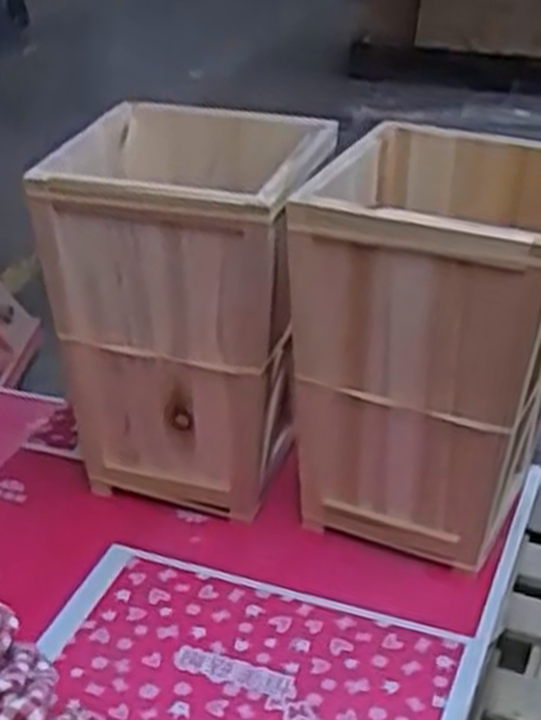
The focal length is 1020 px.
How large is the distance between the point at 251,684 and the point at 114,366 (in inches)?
14.64

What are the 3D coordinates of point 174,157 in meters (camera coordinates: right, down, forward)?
(-0.109, -0.220, 1.204)

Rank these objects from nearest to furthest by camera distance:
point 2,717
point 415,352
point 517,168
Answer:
point 2,717 → point 415,352 → point 517,168

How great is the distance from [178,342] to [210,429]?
0.111 m

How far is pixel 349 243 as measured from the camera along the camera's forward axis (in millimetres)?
955

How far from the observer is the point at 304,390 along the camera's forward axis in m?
1.057

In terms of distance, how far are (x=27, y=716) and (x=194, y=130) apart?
0.910 metres

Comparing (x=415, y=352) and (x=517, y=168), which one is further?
(x=517, y=168)

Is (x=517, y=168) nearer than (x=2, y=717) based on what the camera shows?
No

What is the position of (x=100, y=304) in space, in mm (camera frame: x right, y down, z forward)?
(-172, -53, 1053)

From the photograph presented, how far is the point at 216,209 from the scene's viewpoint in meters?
0.967

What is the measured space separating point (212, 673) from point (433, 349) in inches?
14.62

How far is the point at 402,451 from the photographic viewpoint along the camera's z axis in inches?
41.11

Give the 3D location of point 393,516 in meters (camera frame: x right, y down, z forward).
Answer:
(0.132, 0.167, 1.092)

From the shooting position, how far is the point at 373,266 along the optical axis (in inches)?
37.74

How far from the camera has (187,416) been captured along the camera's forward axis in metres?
1.101

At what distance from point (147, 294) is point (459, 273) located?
0.981 ft

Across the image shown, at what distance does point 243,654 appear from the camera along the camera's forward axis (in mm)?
979

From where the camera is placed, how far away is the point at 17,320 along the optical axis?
7.284 feet

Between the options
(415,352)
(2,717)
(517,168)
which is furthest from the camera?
(517,168)

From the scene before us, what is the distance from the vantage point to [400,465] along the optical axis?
1056 mm

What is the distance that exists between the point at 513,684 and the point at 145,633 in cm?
63.0
